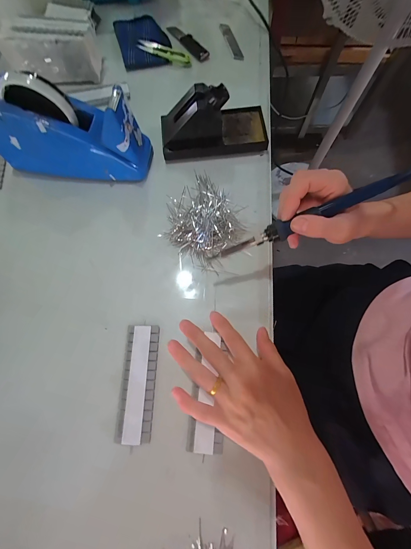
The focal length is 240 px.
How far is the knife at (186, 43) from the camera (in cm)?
45.1
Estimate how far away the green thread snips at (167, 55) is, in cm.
43.7
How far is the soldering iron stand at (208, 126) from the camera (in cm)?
35.3
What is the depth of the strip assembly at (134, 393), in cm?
28.4
